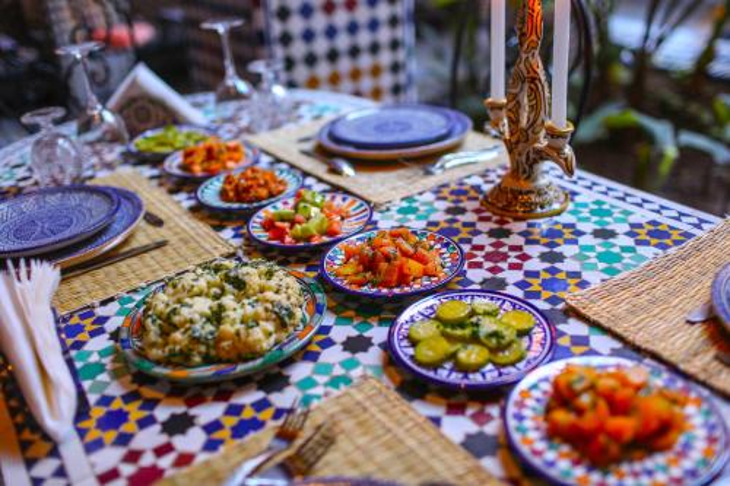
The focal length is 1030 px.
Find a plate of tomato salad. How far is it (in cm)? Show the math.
Pixel: (392, 263)
Edge pixels: (320, 267), (463, 257)
Apparent span = √((463 − 320)² + (267 − 257)²) = 143 px
Actual span ≈ 17.6 cm
Depth = focal length × actual span ÷ apparent span = 1030 × 17.6 ÷ 143 = 126.8 cm
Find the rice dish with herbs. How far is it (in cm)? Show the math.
Pixel: (222, 314)
Edge pixels: (142, 333), (302, 292)
Apparent span = √((302 − 142)² + (333 − 292)²) = 165 px
Actual span ≈ 18.4 cm
Depth = focal length × actual span ÷ apparent span = 1030 × 18.4 ÷ 165 = 114.9 cm
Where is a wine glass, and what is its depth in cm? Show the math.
Pixel: (94, 110)
Edge pixels: (75, 44), (107, 142)
Apparent span = √((107 − 75)² + (142 − 44)²) = 103 px
Actual span ≈ 18.1 cm
Depth = focal length × actual span ÷ apparent span = 1030 × 18.1 ÷ 103 = 181.0 cm
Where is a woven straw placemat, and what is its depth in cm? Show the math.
Pixel: (374, 172)
Edge pixels: (248, 137), (505, 161)
Apparent span = √((505 − 248)² + (161 − 137)²) = 258 px
Actual span ≈ 40.2 cm
Depth = focal length × actual span ÷ apparent span = 1030 × 40.2 ÷ 258 = 160.5 cm
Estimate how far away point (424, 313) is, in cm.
117.6
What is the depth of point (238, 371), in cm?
108.9
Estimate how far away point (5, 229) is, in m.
1.420
